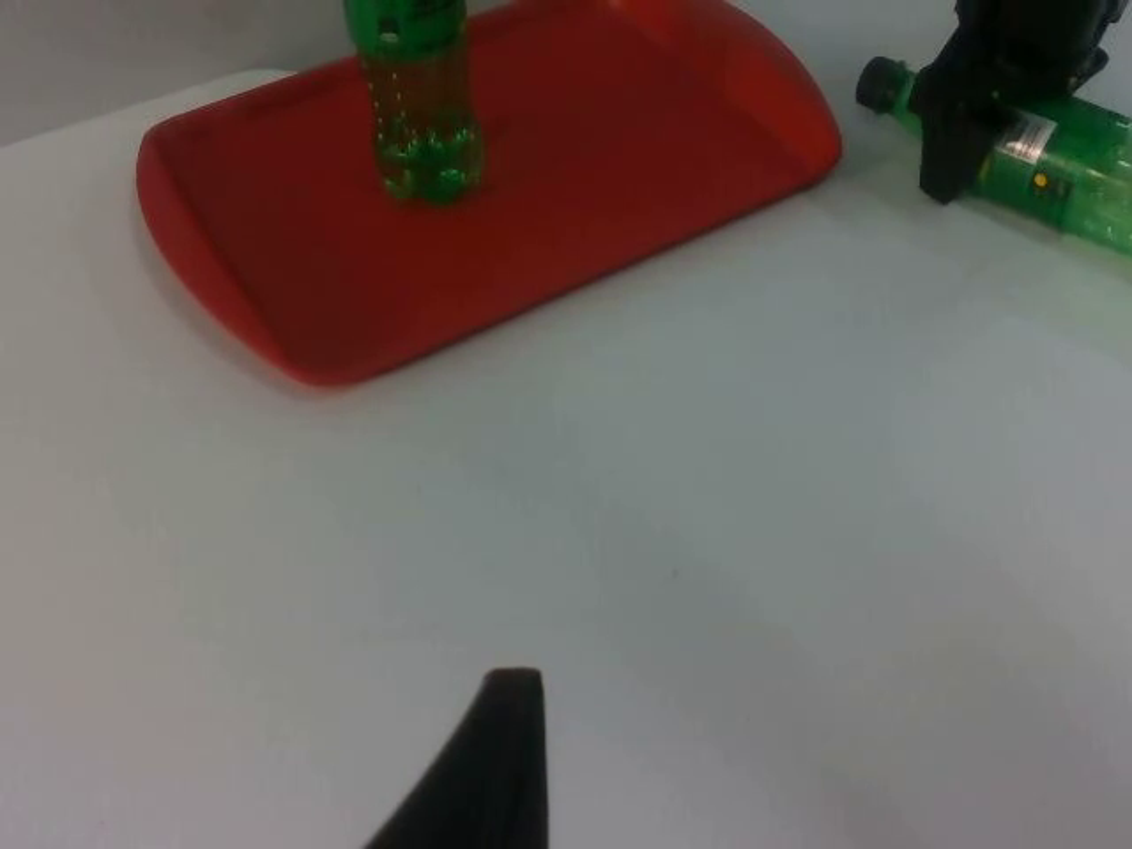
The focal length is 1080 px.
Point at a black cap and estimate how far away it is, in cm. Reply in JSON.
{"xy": [881, 80], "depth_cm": 63.7}
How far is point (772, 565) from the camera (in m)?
0.460
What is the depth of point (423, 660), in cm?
43.3
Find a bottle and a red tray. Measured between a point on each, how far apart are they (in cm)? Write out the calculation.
Bottle: at (411, 43), depth: about 53.5 cm
Red tray: at (646, 122), depth: about 66.3 cm
Difference in the image plane: about 12.4 cm
Depth difference = 66.3 - 53.5 = 12.8 cm
Total distance = sqrt(difference in the image plane^2 + depth difference^2) = sqrt(12.4^2 + 12.8^2) = 17.8 cm
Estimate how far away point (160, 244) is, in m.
0.556
